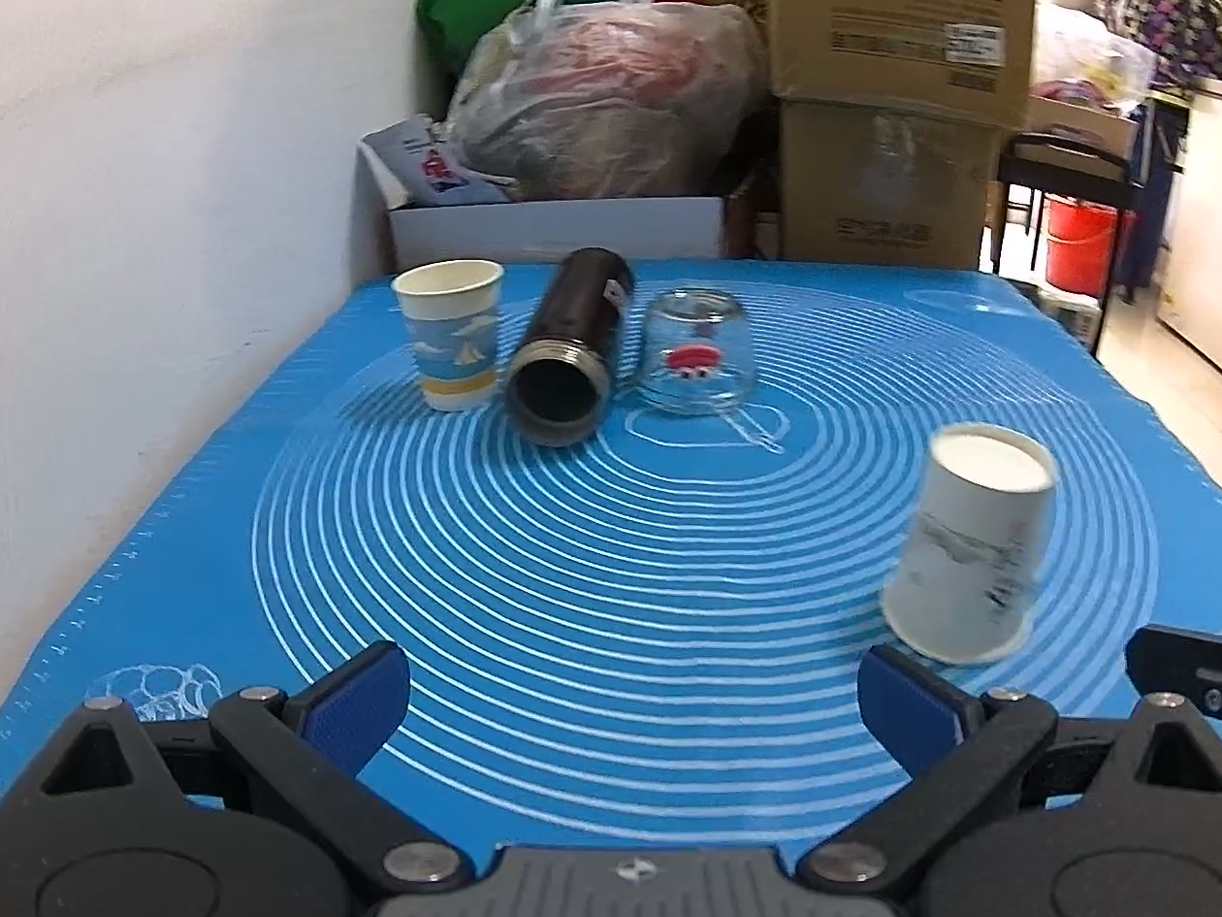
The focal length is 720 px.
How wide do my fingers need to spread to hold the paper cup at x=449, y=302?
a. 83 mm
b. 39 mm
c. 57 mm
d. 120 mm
c. 57 mm
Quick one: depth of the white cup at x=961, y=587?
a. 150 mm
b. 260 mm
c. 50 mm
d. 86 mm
b. 260 mm
